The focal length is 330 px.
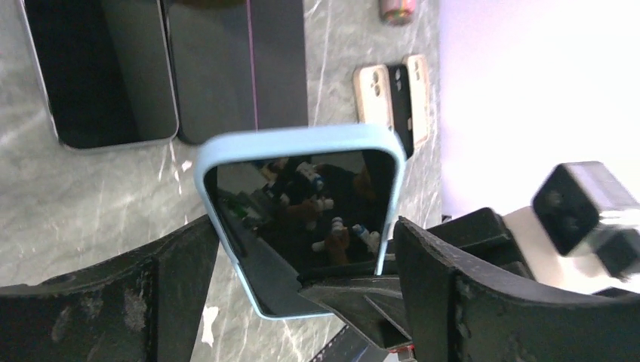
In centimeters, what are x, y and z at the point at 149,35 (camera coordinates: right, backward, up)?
(-10.8, -20.6, 9.4)

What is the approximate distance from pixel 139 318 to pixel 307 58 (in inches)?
12.12

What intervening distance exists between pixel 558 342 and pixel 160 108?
0.231 m

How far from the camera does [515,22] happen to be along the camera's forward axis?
61.9 cm

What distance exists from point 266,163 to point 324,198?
30 millimetres

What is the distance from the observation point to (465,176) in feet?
2.442

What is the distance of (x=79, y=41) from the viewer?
17.7cm

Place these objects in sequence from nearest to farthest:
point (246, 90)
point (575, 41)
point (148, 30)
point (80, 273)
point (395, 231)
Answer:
point (80, 273) → point (395, 231) → point (148, 30) → point (246, 90) → point (575, 41)

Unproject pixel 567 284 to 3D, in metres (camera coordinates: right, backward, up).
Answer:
(0.137, -0.178, -0.056)

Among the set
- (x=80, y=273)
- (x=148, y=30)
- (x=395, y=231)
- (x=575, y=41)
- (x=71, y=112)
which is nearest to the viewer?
(x=80, y=273)

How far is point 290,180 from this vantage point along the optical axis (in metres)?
0.117

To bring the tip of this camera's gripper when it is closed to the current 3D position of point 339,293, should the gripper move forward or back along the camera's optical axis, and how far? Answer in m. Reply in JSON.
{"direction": "forward", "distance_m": 0.030}

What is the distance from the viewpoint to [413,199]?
0.602 m

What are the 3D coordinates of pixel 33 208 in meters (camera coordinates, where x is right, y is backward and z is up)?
(-0.154, -0.173, -0.014)

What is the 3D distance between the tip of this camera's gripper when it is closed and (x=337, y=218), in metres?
0.018

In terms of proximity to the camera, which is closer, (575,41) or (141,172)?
(141,172)

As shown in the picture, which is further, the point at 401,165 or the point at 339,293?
the point at 339,293

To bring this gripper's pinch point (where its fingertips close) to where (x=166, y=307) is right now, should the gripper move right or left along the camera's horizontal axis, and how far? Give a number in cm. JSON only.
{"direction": "left", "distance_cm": 4.0}

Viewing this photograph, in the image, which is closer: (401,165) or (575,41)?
(401,165)

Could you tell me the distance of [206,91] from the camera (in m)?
0.242

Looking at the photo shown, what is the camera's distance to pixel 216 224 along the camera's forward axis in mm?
128

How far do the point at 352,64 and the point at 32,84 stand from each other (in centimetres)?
32.2

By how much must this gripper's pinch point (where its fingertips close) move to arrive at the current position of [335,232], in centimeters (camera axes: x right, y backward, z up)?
(1.3, 0.3, -0.5)

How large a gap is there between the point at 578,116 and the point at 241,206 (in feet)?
2.307

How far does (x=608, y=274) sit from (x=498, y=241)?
0.175 ft

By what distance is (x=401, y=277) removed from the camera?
13.3 centimetres

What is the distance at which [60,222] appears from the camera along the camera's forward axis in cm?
18.3
